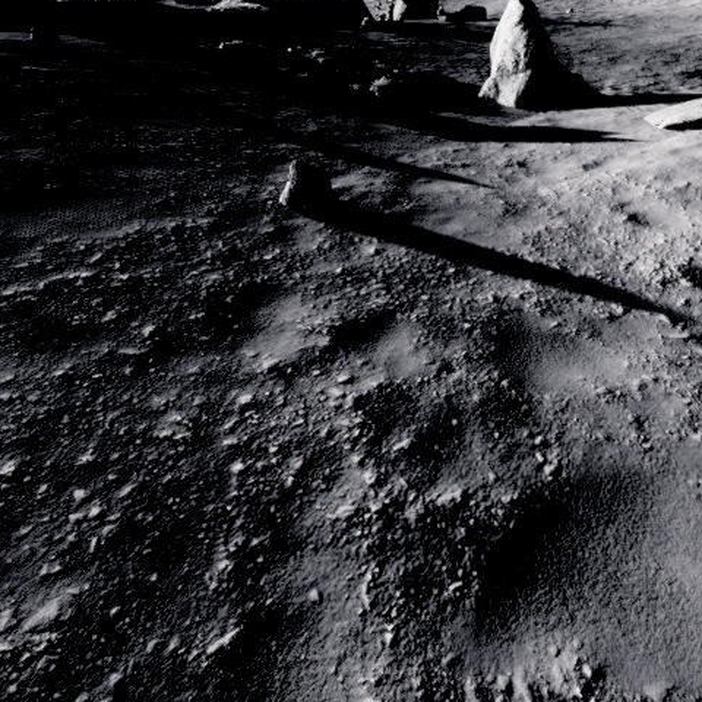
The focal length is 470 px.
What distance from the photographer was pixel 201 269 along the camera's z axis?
14.2ft

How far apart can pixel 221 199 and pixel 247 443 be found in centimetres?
400

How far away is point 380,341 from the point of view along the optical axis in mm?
3598

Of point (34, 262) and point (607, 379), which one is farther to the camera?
point (34, 262)

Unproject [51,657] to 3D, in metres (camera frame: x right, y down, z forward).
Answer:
(-1.15, 1.17, 1.81)

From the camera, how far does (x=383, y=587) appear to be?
2.11m

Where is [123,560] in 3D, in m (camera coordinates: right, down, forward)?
(-1.03, 0.95, 2.14)

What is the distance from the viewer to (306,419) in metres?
2.91

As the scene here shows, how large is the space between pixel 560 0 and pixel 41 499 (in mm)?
73418

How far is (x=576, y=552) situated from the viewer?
227cm

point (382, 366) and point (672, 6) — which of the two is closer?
point (382, 366)

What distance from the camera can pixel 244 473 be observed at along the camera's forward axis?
2.57 m

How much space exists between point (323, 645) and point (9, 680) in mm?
1160

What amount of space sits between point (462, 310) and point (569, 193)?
360 cm

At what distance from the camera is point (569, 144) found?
8.53 m

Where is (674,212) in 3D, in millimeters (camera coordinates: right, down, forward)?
(3781, -1621, 5454)

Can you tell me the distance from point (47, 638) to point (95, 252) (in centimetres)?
343

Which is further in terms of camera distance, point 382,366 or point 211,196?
point 211,196

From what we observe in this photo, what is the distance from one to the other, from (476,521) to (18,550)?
7.03 feet

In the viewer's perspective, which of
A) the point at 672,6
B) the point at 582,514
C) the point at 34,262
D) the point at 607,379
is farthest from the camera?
the point at 672,6

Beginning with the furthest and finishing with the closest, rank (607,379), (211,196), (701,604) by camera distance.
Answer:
1. (211,196)
2. (607,379)
3. (701,604)

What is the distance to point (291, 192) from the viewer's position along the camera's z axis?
217 inches

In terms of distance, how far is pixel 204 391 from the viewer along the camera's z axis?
306 cm
